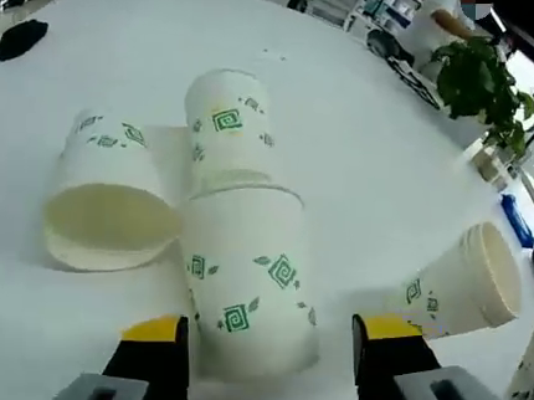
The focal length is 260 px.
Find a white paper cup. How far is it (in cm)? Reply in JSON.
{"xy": [226, 100], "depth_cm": 16.6}
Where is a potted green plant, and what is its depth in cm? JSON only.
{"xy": [475, 81], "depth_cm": 46.7}
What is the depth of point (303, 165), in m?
0.257
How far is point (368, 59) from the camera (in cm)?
71.8
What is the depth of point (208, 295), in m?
0.102
